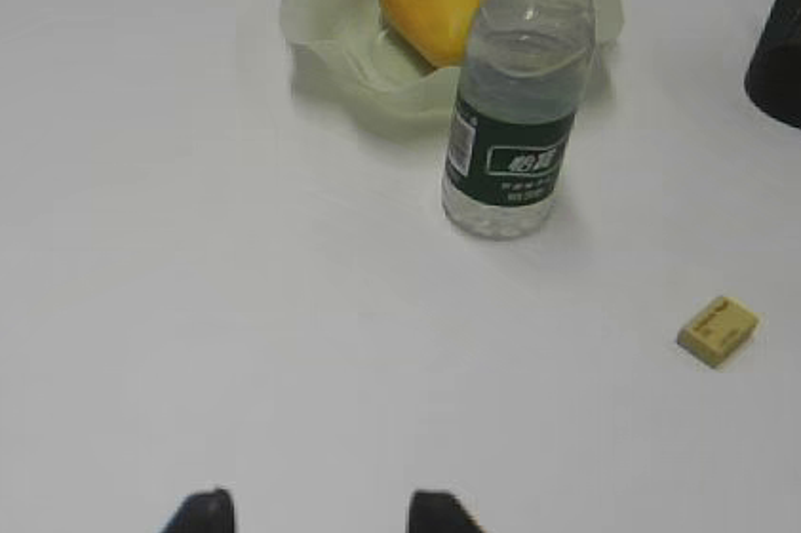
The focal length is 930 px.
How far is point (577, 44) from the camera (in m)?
0.415
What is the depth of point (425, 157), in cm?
53.8
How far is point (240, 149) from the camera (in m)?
0.543
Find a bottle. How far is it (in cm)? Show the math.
Location: (527, 65)
Endpoints: (466, 46), (589, 72)
Apparent size = √((589 - 466)² + (72 - 46)²) = 126 px
True size ≈ 5.7 cm
Depth = focal length · true size / apparent size = 930 · 5.7 / 126 = 42.1 cm
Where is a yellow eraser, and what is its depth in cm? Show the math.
Location: (718, 332)
Endpoints: (693, 353), (743, 308)
Apparent size = √((743 - 693)² + (353 - 308)²) = 67 px
True size ≈ 3.3 cm
Depth = focal length · true size / apparent size = 930 · 3.3 / 67 = 45.8 cm
